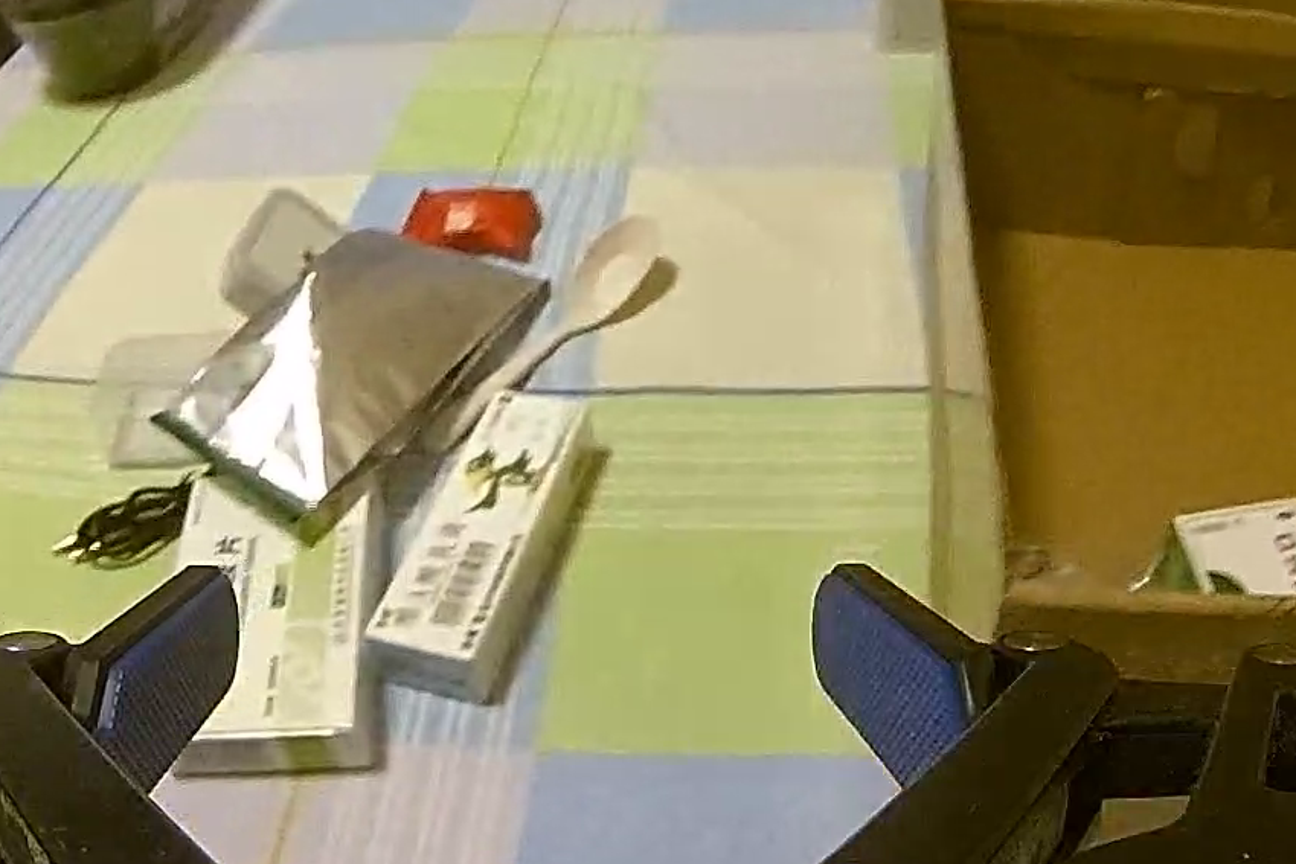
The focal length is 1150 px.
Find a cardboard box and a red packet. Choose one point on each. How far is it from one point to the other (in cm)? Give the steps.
Cardboard box: pixel (1249, 281), depth ≈ 47.9 cm
Red packet: pixel (461, 220), depth ≈ 56.9 cm
Gap across the image ≈ 38.7 cm
Depth gap = 56.9 - 47.9 = 9.0 cm
Distance = sqrt(gap across the image^2 + depth gap^2) = sqrt(38.7^2 + 9.0^2) = 39.7 cm
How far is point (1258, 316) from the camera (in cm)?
46.1
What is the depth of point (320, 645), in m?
0.366
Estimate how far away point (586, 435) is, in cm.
44.9
